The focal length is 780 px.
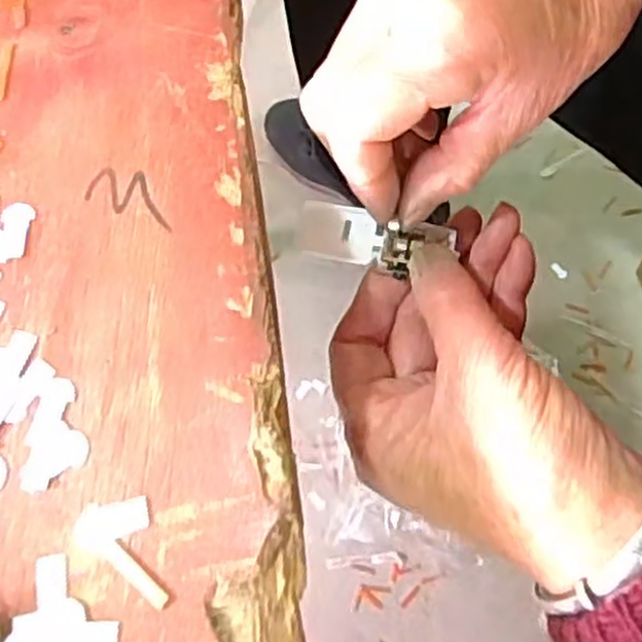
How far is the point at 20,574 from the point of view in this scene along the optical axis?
0.210 meters

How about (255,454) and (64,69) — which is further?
(64,69)

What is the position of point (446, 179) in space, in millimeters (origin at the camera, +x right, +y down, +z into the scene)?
(41, -46, 249)

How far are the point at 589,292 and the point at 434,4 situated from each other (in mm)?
582

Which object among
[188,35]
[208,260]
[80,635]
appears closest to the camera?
[80,635]

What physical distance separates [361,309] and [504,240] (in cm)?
5.7

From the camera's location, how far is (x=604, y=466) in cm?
21.3

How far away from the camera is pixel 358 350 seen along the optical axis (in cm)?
27.1

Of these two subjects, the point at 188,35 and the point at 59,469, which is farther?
the point at 188,35

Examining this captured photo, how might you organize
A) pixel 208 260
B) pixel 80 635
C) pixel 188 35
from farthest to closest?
pixel 188 35 → pixel 208 260 → pixel 80 635

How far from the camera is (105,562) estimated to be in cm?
20.8

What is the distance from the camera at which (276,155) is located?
0.831 meters

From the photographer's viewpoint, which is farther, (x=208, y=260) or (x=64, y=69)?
(x=64, y=69)

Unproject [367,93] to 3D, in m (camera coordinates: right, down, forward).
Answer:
(0.013, -0.066, 0.218)

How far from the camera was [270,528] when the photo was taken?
0.202 meters

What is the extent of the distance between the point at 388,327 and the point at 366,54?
9.8 centimetres

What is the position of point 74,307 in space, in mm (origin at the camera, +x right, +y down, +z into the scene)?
(-68, -5, 227)

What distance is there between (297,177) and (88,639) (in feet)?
2.139

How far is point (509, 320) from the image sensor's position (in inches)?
10.92

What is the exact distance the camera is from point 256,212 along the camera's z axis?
22.8 centimetres

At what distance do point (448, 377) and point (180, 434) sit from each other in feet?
0.253

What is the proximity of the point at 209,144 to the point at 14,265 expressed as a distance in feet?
0.216

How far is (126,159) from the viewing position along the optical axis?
240 millimetres
